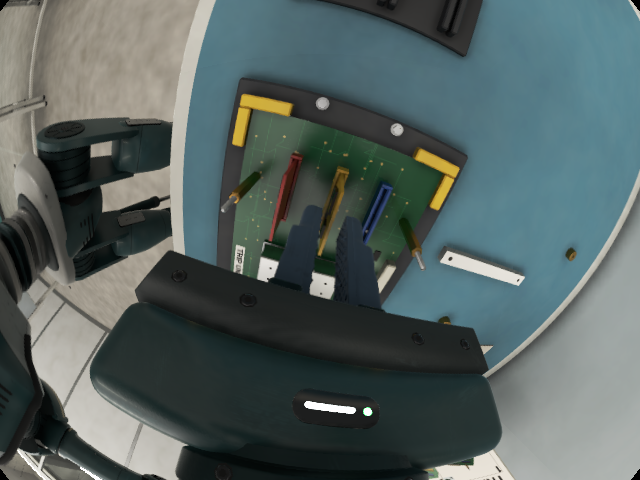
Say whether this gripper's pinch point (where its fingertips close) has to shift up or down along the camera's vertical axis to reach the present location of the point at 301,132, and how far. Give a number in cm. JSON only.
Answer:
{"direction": "up", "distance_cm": 7.1}

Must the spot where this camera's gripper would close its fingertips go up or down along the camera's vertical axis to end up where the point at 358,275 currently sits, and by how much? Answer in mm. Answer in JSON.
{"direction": "down", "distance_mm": 25}

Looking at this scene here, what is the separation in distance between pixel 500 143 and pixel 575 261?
0.28 metres

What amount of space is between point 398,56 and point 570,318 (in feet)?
1.80

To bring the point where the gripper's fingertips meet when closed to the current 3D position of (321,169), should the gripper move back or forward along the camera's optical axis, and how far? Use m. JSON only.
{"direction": "forward", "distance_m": 0.029}

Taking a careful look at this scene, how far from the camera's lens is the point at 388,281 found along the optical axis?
0.805 ft

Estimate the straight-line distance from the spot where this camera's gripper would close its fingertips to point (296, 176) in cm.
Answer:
5.0

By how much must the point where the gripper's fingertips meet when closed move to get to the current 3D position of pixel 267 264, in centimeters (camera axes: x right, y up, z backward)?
(-5.3, -3.2, -5.5)

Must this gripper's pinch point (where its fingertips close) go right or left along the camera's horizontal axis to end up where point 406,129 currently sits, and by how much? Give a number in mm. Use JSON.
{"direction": "right", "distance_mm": 61}

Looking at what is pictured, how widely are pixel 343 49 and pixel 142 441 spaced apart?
3592 millimetres

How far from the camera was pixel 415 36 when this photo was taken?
0.13m

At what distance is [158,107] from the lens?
0.90 m

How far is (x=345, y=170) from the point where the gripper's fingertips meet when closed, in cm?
4.7

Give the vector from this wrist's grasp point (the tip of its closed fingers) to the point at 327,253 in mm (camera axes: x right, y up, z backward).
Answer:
(1, -23, -73)

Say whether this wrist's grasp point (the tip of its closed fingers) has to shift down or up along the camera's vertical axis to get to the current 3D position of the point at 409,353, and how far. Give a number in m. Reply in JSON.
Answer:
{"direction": "down", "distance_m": 0.042}

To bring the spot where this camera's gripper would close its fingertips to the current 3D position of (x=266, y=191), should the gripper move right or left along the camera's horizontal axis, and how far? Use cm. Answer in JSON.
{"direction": "left", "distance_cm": 5.2}

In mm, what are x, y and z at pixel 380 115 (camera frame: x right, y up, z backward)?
(46, 94, -159)

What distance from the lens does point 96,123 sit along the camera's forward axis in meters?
0.26

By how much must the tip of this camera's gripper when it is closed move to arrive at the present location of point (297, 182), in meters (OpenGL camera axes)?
(-0.025, 0.037, -0.037)

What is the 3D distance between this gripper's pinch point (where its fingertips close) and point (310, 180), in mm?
54
